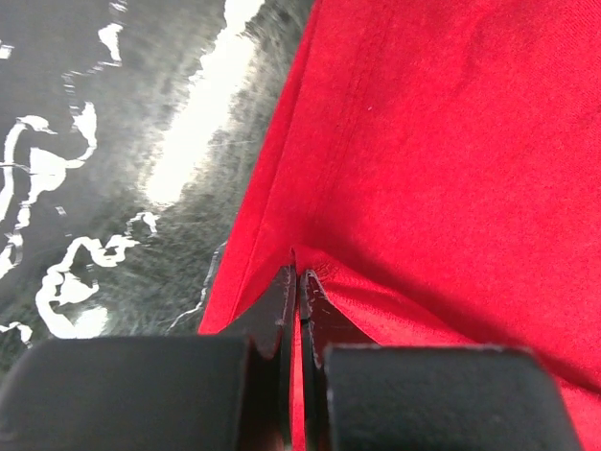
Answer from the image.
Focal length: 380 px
Between the surface at (471, 256) and the surface at (513, 70), the one that comes first in depth is the surface at (513, 70).
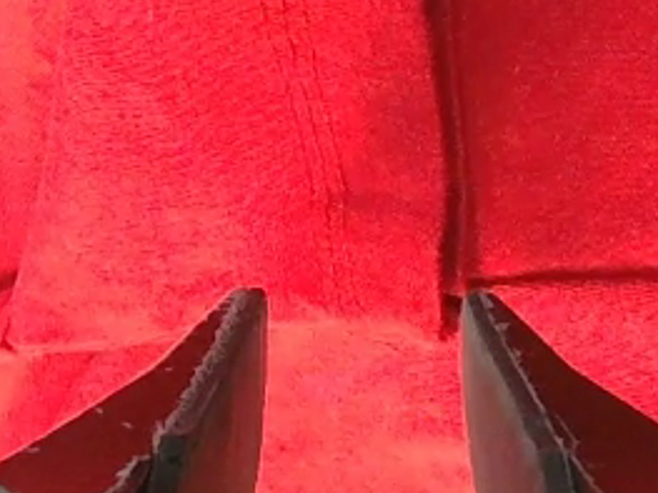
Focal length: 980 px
Between the surface at (639, 66) and the surface at (71, 93), the one that comes first in depth is the surface at (639, 66).
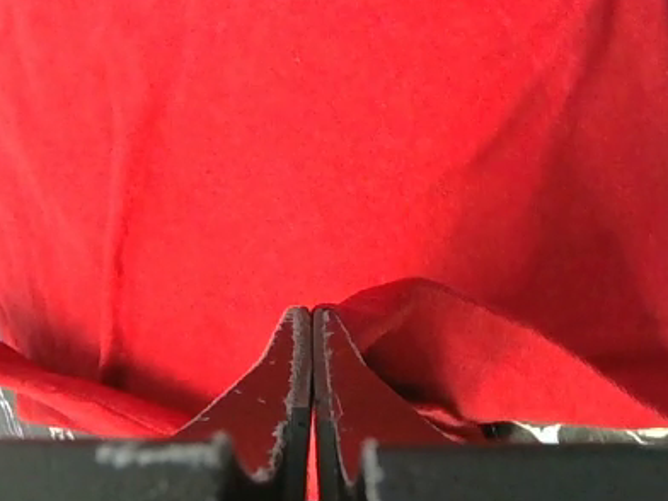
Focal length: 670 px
Between the surface at (435, 43) and the surface at (300, 86), the one that comes first in depth is the surface at (435, 43).
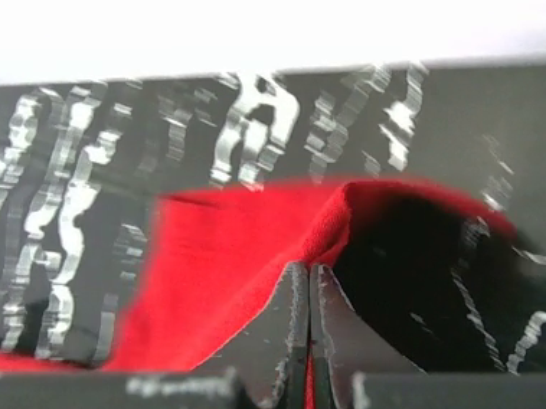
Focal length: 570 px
Between the surface at (16, 110) and the surface at (468, 126), the one that comes first in depth is the surface at (468, 126).
